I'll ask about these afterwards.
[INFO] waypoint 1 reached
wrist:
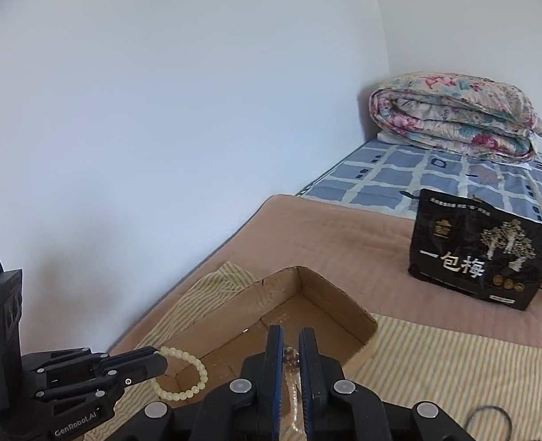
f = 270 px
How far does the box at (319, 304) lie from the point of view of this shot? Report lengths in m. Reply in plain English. Relative to the camera, the box at (319, 304) sits at a depth of 0.385 metres.
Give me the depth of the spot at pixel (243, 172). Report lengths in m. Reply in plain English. The depth of the spot at pixel (243, 172) is 0.627 metres.
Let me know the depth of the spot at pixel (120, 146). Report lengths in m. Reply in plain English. From the lens, the spot at pixel (120, 146) is about 0.395 metres away.
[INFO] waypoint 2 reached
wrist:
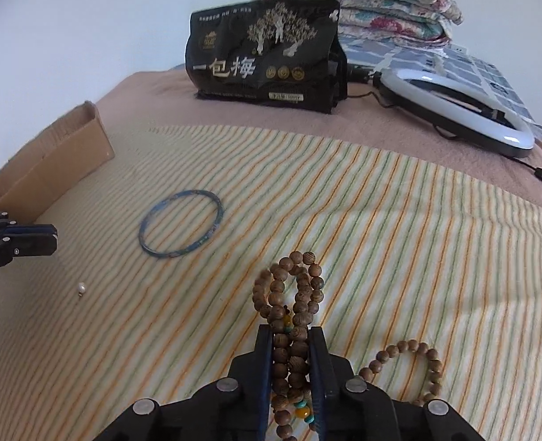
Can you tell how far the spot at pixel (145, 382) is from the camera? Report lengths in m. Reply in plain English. In this image, the depth of the spot at pixel (145, 382) is roughly 0.123 metres.
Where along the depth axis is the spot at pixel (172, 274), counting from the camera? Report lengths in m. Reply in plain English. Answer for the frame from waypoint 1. From the lens, the spot at pixel (172, 274) is about 0.522 metres away.
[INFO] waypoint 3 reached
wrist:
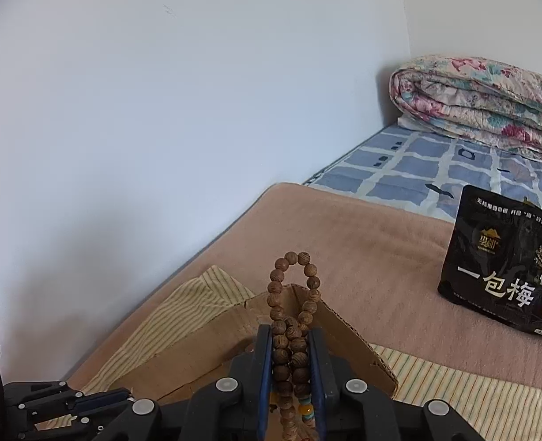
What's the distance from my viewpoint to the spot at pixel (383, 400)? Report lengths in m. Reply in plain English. The spot at pixel (383, 400) is at a depth of 0.058 metres.
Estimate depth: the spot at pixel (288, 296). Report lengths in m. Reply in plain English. The spot at pixel (288, 296) appears at a camera distance of 0.294 metres.
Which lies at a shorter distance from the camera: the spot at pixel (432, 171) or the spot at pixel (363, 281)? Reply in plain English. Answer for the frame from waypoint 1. The nearer to the camera, of the spot at pixel (432, 171) and the spot at pixel (363, 281), is the spot at pixel (363, 281).
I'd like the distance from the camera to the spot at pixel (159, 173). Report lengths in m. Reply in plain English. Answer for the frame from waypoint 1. Seen from the camera, the spot at pixel (159, 173) lies at a depth of 0.463 metres.
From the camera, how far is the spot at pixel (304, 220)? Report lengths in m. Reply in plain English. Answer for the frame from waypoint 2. The spot at pixel (304, 220) sits 0.185 metres from the camera.
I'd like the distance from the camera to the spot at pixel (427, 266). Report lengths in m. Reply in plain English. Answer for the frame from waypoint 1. The depth of the spot at pixel (427, 266) is 0.380 metres.
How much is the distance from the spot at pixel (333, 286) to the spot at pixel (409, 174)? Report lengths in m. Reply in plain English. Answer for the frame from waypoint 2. The spot at pixel (333, 286) and the spot at pixel (409, 174) sit about 0.130 metres from each other.
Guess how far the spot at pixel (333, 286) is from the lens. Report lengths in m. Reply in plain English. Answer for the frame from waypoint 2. The camera sees the spot at pixel (333, 286) at a depth of 0.149 metres.
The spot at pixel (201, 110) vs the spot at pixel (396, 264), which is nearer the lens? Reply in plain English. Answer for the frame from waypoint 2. From the camera's viewpoint, the closer of the spot at pixel (201, 110) and the spot at pixel (396, 264) is the spot at pixel (396, 264).
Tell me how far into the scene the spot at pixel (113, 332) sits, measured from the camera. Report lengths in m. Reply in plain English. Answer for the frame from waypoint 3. The camera is separated from the spot at pixel (113, 332) by 0.359 metres.
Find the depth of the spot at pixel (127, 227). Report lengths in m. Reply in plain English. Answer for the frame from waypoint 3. The estimated depth of the spot at pixel (127, 227) from the camera is 0.382 metres.
